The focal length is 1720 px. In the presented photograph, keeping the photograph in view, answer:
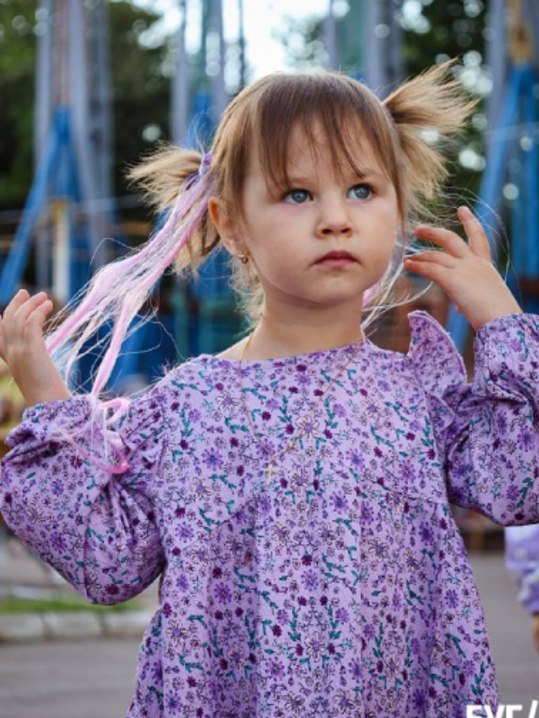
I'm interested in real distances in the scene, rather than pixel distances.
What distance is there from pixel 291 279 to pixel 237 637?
51 cm

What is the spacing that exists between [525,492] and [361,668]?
34cm

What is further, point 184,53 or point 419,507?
point 184,53

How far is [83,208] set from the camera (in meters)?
22.3

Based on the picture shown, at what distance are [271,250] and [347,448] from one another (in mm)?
306

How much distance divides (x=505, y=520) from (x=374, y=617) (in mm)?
238

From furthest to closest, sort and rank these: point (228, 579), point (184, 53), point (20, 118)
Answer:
point (20, 118) → point (184, 53) → point (228, 579)

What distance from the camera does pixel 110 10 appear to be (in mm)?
37596

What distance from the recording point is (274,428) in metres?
2.49

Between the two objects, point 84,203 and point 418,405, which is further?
point 84,203

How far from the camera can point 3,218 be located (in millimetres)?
34338

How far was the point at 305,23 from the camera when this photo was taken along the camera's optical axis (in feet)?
93.3

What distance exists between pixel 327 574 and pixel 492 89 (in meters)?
16.1

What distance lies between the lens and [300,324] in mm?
2567

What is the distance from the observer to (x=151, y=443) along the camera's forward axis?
253 cm

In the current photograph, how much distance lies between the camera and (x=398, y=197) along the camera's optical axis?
260 cm

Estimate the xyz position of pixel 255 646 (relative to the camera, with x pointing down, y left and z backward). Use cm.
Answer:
(40, 2, -240)

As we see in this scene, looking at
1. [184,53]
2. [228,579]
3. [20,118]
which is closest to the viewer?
[228,579]

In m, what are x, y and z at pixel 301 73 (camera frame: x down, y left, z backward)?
(-0.43, -0.05, -2.60)

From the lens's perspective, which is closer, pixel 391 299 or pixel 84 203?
pixel 391 299

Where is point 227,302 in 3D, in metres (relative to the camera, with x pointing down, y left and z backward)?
(-0.68, 0.51, -20.89)

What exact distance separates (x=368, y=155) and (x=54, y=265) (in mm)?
20974

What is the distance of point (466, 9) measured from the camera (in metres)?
28.9
